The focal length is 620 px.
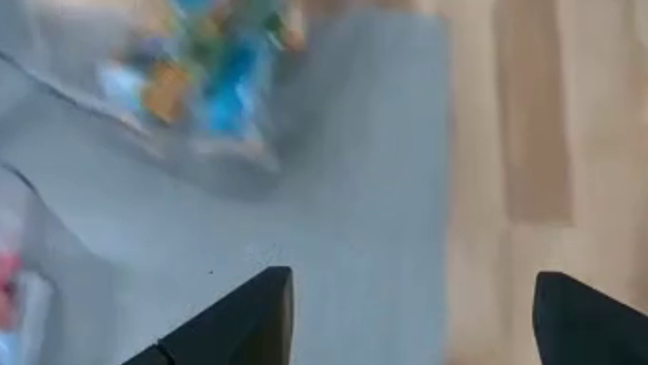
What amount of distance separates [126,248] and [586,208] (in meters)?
0.278

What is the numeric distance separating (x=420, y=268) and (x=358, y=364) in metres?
0.065

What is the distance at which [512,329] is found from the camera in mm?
335

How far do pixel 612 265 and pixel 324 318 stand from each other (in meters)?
0.170

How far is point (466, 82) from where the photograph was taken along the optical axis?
40.5 centimetres

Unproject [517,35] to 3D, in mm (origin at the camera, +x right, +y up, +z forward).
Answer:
(134, 101, 417)

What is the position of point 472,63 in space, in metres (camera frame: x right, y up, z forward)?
(0.101, 0.080, 0.411)

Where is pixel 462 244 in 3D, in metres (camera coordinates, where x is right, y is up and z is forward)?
(0.082, -0.037, 0.359)

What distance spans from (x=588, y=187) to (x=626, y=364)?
1.047 feet

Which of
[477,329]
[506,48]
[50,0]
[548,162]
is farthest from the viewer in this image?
[50,0]

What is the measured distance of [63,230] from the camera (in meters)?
0.387

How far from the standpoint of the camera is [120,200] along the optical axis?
1.286ft

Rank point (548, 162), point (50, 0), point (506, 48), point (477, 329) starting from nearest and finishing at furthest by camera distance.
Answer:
point (477, 329) < point (548, 162) < point (506, 48) < point (50, 0)

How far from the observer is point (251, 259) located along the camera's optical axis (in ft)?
1.205

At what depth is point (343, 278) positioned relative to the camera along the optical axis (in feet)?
1.172

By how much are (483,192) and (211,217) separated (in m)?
0.166

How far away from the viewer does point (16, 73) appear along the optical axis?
400 millimetres

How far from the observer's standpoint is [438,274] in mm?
352

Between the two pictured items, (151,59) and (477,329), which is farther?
(151,59)

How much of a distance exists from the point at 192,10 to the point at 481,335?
0.270 meters

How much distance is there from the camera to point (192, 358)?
0.238 ft

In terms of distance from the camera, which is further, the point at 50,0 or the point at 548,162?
the point at 50,0
